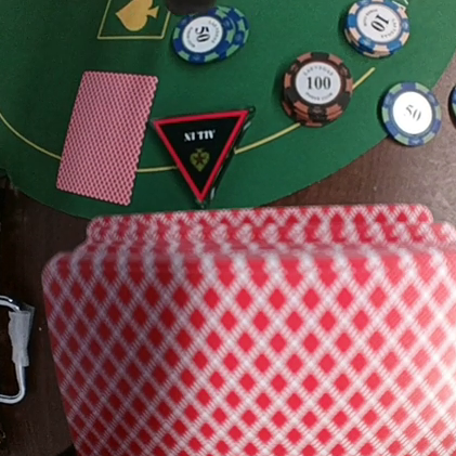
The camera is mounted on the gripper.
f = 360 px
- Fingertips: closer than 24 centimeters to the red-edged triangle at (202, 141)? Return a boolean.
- true
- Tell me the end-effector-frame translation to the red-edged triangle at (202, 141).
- left by 3.8 centimeters, then up by 4.0 centimeters, then forward by 14.8 centimeters
